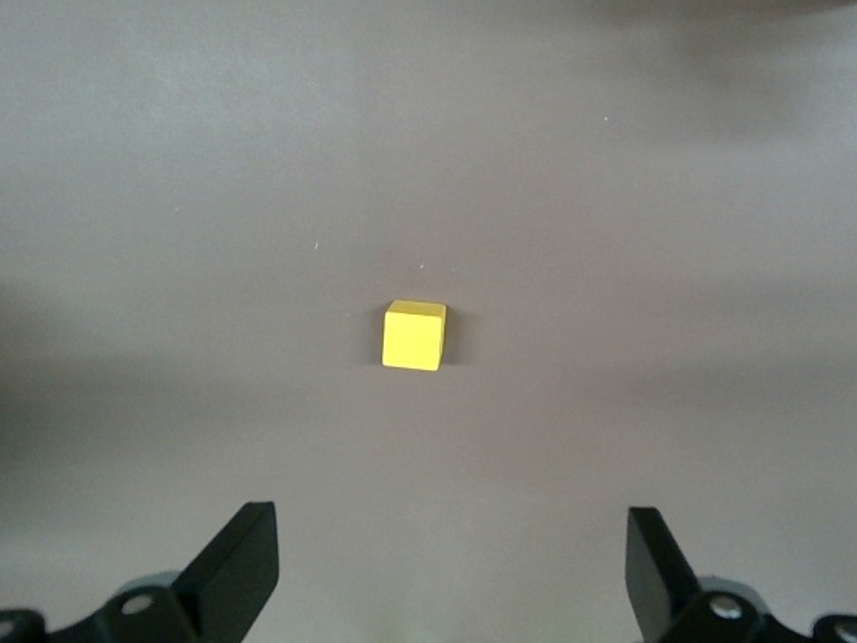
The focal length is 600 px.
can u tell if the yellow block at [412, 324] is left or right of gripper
left

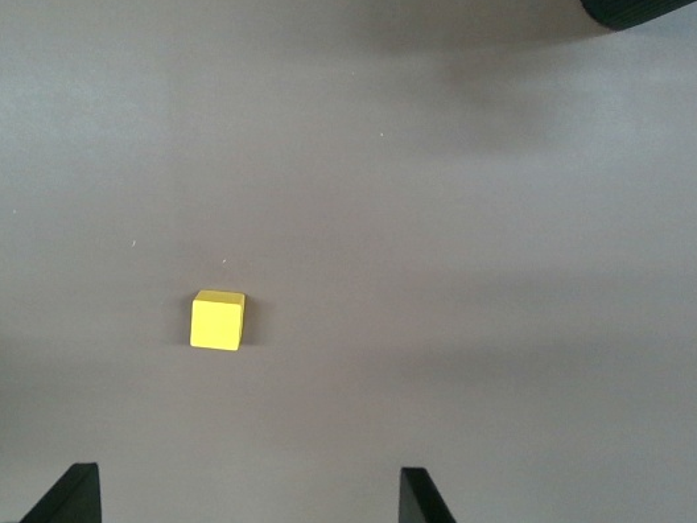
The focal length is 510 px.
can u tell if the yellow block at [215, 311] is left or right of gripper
left

